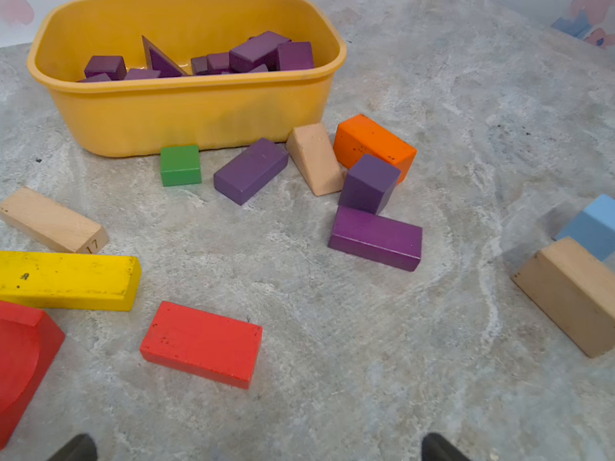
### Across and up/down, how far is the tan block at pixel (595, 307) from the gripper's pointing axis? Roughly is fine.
To line the gripper up with the tan block at pixel (595, 307) in its own frame, it should move 186 mm right and 21 mm down.

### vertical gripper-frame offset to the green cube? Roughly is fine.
In the gripper frame, the vertical correction needed to align with the green cube is 32 mm up.

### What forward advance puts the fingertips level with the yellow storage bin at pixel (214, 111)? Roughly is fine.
The approach depth from the fingertips to the yellow storage bin is about 215 mm.

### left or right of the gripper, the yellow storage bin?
Horizontally, the yellow storage bin is offset from the gripper to the left.

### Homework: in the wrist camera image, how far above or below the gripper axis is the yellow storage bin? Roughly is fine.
On the wrist cam picture, the yellow storage bin is away from where the fingers aim, vertically, by 63 mm up.

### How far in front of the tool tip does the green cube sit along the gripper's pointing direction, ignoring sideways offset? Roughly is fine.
The approach depth from the fingertips to the green cube is about 208 mm.

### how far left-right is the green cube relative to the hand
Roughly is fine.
The TCP must translate sideways to align with the green cube, by 65 mm left.

